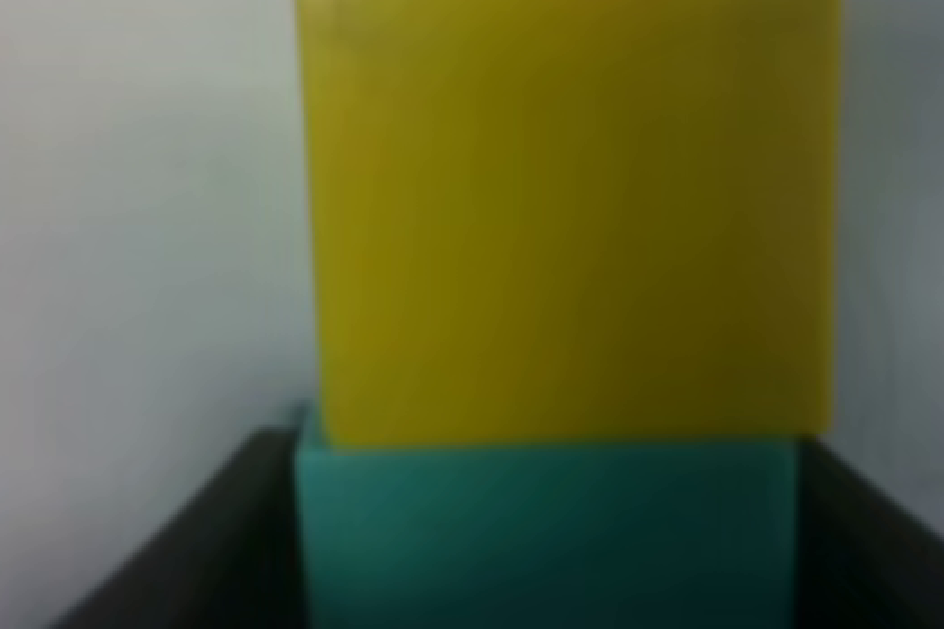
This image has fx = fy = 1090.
wrist cam up-down from the tool axis to the loose yellow cube at (570, 188): Up: 0.040 meters
tool tip to the teal-green cube at (543, 530): 0.024 meters
the loose yellow cube at (570, 188) L-R distance from jaws: Right: 0.005 meters
